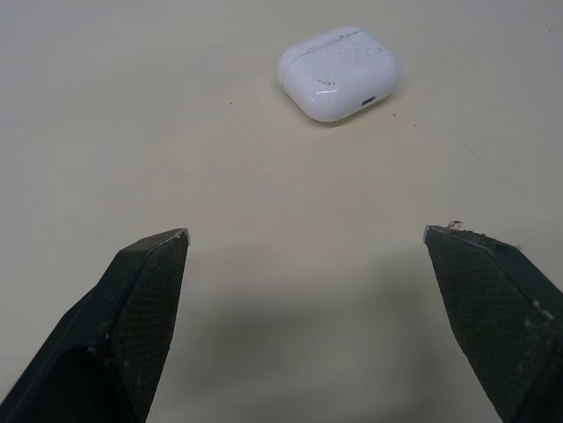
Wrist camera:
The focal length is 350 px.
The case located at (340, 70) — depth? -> The case located at (340, 70) sits 0.151 m from the camera.
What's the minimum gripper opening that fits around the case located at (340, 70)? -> For the case located at (340, 70), the width is 0.049 m.
